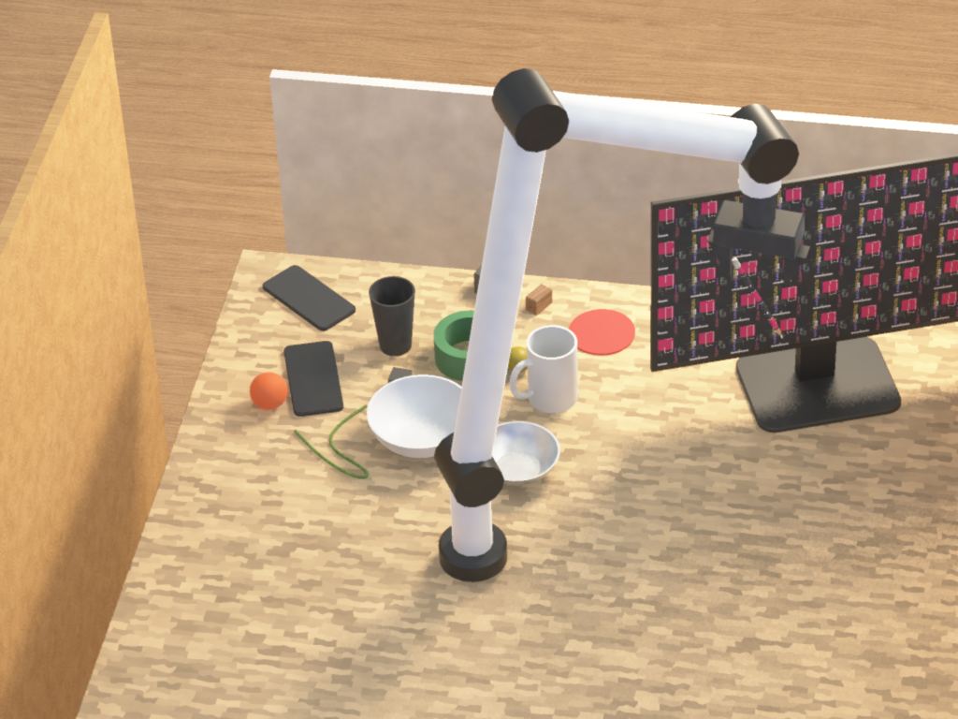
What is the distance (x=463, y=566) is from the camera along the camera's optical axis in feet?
14.599

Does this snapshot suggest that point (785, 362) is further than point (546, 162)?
No

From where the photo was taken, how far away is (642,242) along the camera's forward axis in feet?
17.211

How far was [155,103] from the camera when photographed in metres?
6.592

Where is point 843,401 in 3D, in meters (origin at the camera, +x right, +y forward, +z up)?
(0.540, 4.706, -0.062)

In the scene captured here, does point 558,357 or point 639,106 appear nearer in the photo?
point 639,106

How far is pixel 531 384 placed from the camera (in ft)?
15.440

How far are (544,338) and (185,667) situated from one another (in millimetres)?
759

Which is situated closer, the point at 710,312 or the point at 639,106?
the point at 639,106

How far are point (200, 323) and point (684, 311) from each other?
1708mm

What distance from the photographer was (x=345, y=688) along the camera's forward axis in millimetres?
4332

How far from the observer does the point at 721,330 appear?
4624 mm

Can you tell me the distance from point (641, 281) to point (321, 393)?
0.766 m

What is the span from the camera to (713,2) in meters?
6.788

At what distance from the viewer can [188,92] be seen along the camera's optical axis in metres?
6.616

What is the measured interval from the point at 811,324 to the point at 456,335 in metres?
0.552

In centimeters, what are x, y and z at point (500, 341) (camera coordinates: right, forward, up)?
(2.8, 421.0, 2.4)
